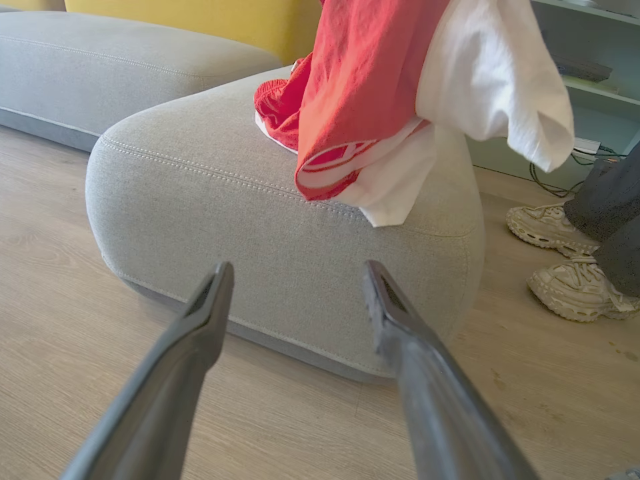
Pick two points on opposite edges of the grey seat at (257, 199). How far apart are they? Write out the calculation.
Actual size ~ 51.9 cm
Endpoints: (100, 139), (477, 284)
Size in the image = sqrt((477 - 100)**2 + (284 - 139)**2) = 404 px
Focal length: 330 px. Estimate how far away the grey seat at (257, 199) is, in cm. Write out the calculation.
Distance = focal length * actual size / size in the image = 330 * 51.9 / 404 = 42.4 cm
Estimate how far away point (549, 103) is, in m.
0.204
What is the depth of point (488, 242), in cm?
98.0
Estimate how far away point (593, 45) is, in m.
1.174
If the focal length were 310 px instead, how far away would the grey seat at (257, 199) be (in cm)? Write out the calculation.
Distance = focal length * actual size / size in the image = 310 * 51.9 / 404 = 39.8 cm
